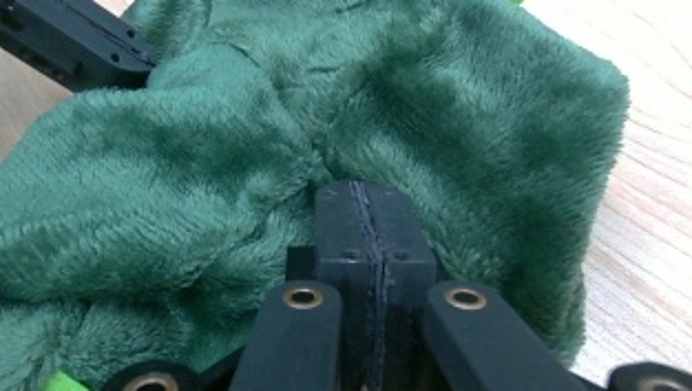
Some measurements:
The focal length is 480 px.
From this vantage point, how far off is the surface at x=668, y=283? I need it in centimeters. 13.0 cm
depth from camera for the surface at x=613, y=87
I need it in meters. 0.088 m
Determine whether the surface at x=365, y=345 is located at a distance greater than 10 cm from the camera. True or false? False
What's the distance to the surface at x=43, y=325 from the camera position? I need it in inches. 3.4 in
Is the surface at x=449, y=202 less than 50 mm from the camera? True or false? False
